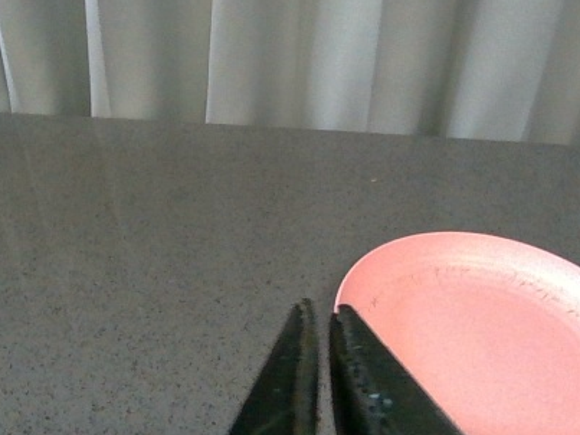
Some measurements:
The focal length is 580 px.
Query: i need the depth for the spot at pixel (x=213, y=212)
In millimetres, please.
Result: 570 millimetres
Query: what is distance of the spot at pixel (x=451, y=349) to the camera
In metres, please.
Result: 0.420 metres
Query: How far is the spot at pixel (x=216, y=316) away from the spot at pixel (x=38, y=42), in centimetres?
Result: 46.7 centimetres
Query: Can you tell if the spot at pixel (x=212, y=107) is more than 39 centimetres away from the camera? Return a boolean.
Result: true
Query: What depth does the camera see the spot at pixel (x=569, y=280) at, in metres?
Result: 0.467 metres
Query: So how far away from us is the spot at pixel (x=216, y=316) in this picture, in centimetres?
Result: 44.4 centimetres
